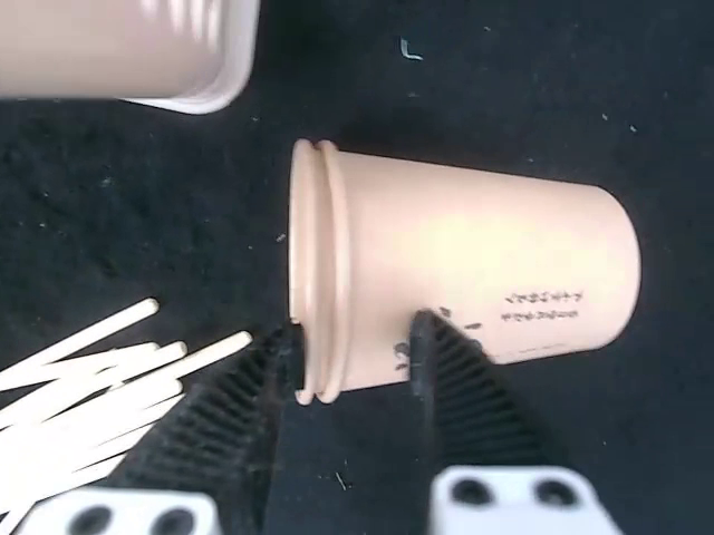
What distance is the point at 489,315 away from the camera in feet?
0.47

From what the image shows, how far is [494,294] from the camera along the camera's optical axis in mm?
142

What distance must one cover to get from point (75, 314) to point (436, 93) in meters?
0.15

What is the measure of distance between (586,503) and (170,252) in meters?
0.15

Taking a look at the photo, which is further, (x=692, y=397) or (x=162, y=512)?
(x=692, y=397)

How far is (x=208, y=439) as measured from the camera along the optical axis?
0.297 feet

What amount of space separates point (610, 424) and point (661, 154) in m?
0.11

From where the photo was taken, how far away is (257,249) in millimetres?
177

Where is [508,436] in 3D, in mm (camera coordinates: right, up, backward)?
(28, -31, -90)

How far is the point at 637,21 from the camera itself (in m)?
0.16

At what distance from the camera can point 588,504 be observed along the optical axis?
0.246 ft

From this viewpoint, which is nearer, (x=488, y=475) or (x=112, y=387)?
(x=488, y=475)

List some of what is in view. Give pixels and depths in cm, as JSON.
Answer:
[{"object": "tan paper cup", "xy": [469, 256], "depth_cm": 13.8}]

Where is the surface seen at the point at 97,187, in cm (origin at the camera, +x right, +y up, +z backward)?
(-8.4, 2.4, -16.9)

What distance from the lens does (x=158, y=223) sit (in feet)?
0.57

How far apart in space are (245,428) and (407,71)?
11.8cm

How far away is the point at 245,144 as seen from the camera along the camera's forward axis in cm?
16.5

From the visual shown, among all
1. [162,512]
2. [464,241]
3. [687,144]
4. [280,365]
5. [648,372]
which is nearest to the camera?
[162,512]
